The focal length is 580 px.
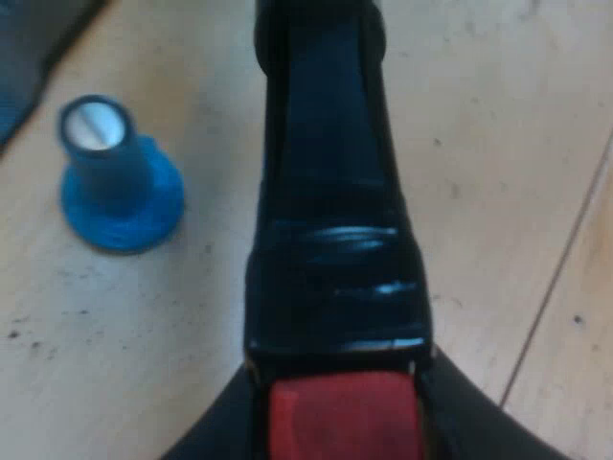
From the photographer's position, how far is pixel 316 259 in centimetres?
9.0

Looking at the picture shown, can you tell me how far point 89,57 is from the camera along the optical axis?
28.0 cm

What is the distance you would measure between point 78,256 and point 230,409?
0.19 metres

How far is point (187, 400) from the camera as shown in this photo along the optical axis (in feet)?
0.79

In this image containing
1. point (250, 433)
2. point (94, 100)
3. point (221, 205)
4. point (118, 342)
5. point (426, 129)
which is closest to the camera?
point (250, 433)

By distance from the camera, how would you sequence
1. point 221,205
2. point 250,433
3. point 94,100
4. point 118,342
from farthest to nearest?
point 221,205 → point 118,342 → point 94,100 → point 250,433

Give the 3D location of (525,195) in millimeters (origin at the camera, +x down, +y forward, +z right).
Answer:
(-25, 299, 108)

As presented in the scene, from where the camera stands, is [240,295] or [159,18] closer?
[240,295]

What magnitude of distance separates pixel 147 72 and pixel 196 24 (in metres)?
0.04

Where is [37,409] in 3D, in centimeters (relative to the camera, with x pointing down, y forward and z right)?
(6.4, 22.9, -10.8)

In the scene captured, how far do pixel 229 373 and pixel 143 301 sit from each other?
0.157ft

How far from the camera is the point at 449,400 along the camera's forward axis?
8.0 cm

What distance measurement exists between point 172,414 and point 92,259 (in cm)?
7.4

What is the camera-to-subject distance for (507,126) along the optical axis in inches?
12.23

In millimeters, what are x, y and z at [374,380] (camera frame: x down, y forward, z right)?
(19, 83, 9)

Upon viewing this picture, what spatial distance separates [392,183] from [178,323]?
0.568 feet

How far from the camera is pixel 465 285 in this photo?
0.28m

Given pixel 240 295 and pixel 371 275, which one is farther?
pixel 240 295

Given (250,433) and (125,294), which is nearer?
(250,433)

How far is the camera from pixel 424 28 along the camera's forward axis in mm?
322

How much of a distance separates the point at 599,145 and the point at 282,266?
282 mm

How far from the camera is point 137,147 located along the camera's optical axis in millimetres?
209

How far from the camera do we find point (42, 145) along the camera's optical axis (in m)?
0.26
